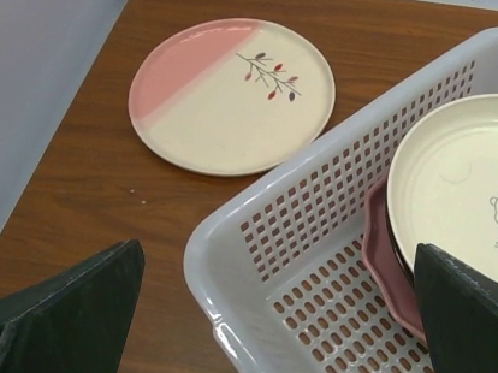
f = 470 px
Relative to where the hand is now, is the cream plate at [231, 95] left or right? left
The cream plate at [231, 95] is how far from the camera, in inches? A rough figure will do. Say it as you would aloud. nineteen inches
